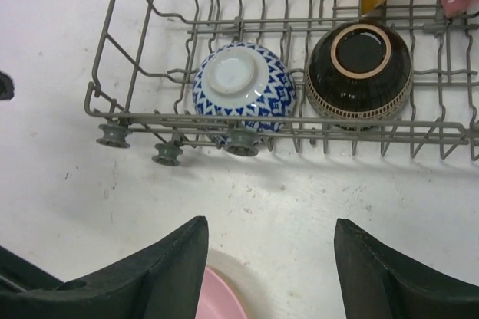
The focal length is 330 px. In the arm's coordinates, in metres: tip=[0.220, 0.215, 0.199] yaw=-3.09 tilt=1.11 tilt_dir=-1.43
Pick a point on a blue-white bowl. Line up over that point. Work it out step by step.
Blue-white bowl: pixel (244, 84)
Spot straight below the gripper: (308, 244)
Gap right in the image ≈ -0.052 m
Gap up in the image ≈ 0.148 m
Image right, in the arm's axes = (cos(yaw), sin(yaw)) = (cos(-3.09), sin(-3.09)) = (-0.999, -0.052)
Image up, in the arm's axes = (-sin(yaw), cos(yaw)) = (0.052, -0.999)
Move = gap right × image right + gap up × image up = -0.052 × (-0.999, -0.052) + 0.148 × (0.052, -0.999) = (0.060, -0.145) m
New position = tip + move = (0.220, 0.215) + (0.060, -0.145) = (0.280, 0.070) m
Length of the move = √(0.060² + (-0.145)²) = 0.157 m
Already lined up (within 0.02 m)? 0.157 ≥ 0.02, so no
